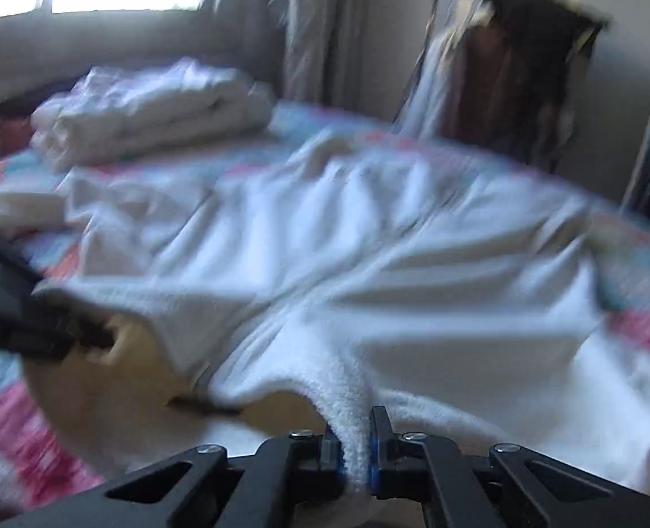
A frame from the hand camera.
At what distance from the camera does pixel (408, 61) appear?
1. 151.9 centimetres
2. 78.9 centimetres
1
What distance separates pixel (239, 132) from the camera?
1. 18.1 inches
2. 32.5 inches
2
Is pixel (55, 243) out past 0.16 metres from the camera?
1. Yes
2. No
1
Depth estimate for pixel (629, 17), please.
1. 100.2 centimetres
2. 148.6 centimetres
1
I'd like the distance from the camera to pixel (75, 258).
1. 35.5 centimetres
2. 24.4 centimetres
1
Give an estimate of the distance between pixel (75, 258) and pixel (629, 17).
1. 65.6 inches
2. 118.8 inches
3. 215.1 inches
1
